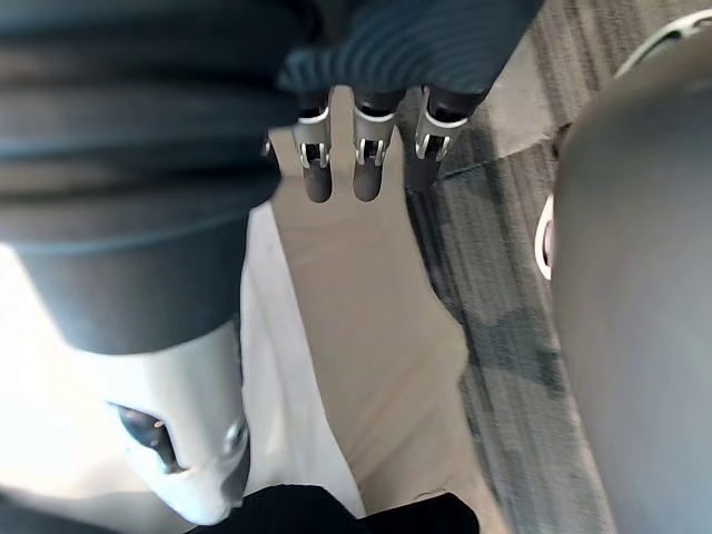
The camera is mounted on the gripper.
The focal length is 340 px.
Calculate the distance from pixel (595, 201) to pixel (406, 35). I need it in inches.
5.1 inches

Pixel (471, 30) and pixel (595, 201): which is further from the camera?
pixel (595, 201)

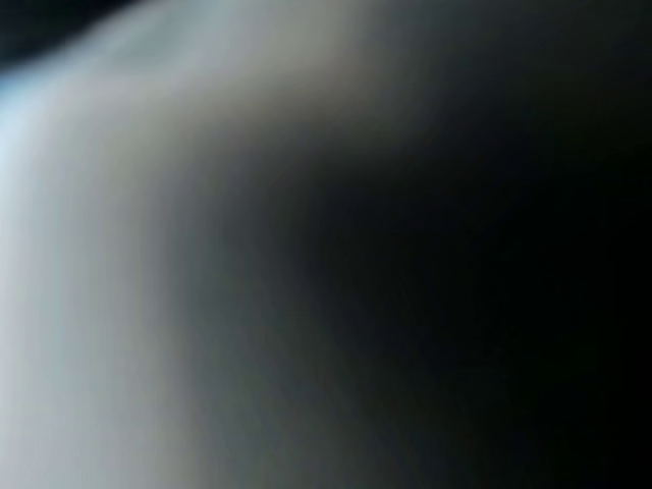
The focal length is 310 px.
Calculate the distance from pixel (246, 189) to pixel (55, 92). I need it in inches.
1.8 inches

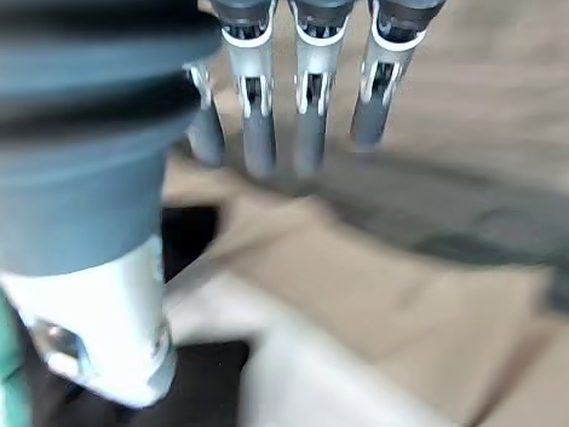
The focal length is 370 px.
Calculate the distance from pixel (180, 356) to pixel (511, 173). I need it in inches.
20.6 inches

